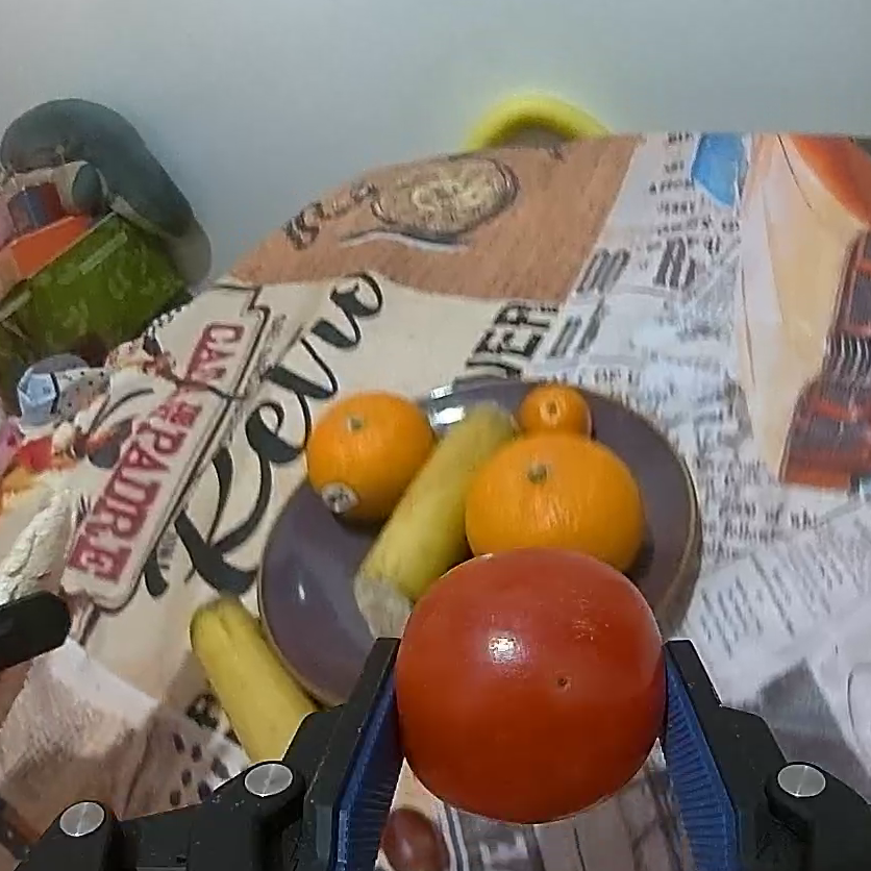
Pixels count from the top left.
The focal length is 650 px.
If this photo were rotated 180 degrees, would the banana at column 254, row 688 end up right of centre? yes
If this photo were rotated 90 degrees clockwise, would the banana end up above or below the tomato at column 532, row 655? above
